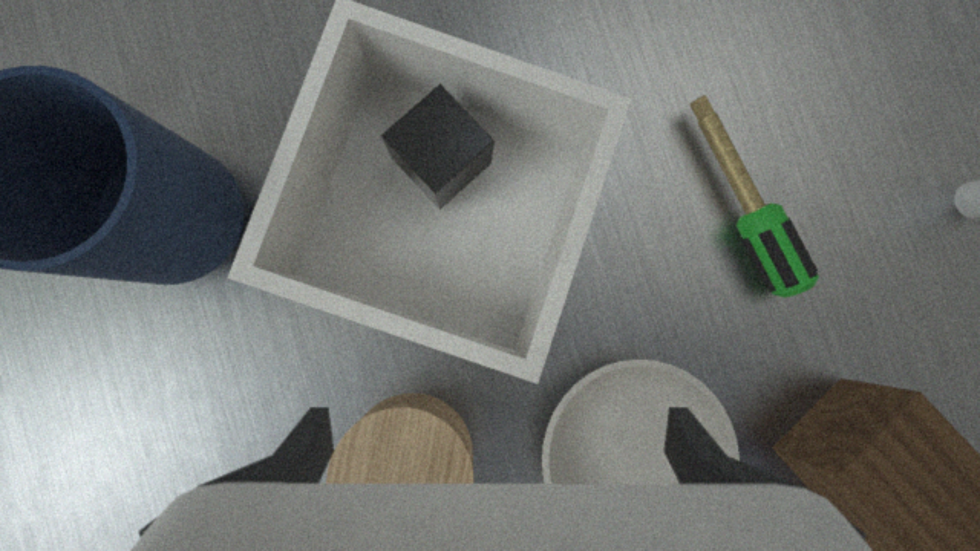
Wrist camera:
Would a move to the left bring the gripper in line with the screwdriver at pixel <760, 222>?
No.
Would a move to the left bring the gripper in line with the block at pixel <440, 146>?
Yes.
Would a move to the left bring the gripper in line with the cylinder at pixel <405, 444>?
Yes.
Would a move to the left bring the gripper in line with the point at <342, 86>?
Yes.
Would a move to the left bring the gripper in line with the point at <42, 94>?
Yes.
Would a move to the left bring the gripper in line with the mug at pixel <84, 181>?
Yes.
